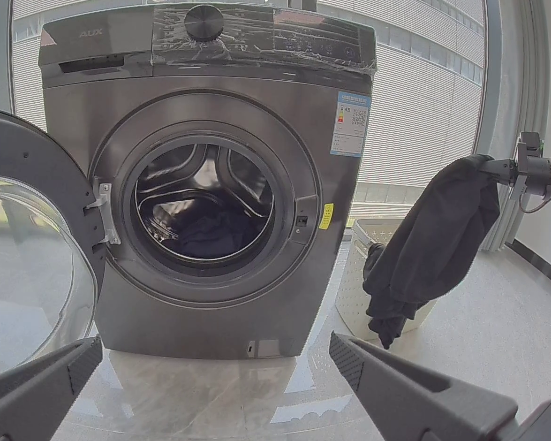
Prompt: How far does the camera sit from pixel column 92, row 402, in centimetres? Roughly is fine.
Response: Estimated at 41 centimetres.

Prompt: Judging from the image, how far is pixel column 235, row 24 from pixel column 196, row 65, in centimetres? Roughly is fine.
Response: Looks like 9 centimetres.

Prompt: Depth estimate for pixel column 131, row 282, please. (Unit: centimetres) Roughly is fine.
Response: I'd estimate 46 centimetres.

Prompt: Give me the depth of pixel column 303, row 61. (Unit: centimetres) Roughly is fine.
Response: It's roughly 35 centimetres from the lens.

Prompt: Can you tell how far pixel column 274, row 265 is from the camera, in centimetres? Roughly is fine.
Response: I'd estimate 52 centimetres.

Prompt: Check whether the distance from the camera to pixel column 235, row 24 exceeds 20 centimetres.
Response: yes

